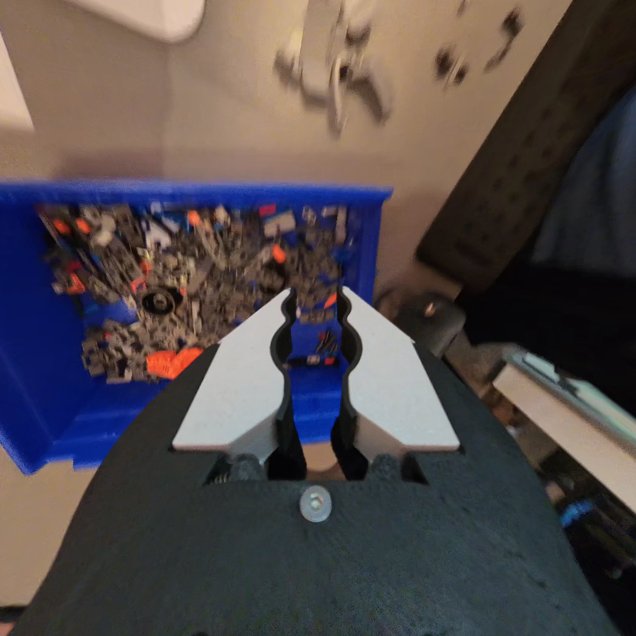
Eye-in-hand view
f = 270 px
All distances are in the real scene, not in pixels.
spatial distance the point at 286,139 to the point at 154,58: 106 mm
the point at 579,31 to the point at 631,526 straight line: 3331 mm
farther item, the point at 583,256 vs the point at 631,526: the point at 631,526
point-to-point distance the point at 63,383–the point at 583,256: 476 mm
further back: the point at 63,383 or the point at 154,58: the point at 63,383
the point at 579,31 camera depth: 213 mm
